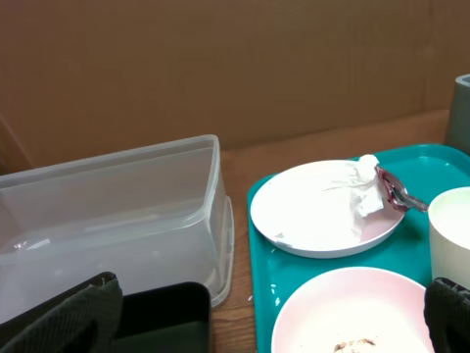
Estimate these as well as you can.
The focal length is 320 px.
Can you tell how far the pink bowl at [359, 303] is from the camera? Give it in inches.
~10 inches.
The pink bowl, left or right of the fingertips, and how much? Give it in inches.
Right 3 inches.
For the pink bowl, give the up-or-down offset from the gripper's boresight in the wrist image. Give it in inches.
Down 5 inches.
